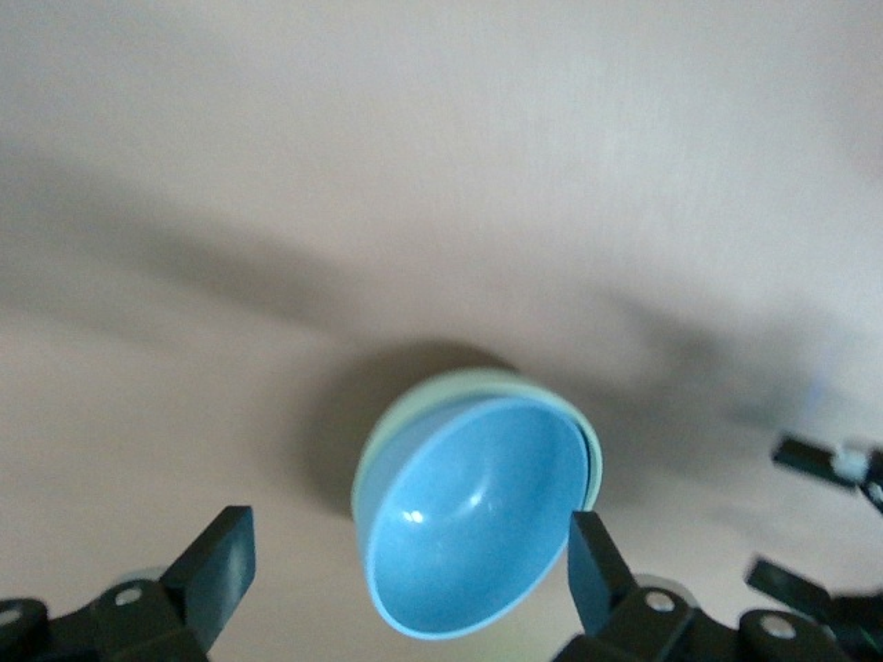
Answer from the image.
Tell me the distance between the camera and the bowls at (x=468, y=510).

328 millimeters

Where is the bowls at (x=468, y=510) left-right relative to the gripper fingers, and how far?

24 millimeters to the right

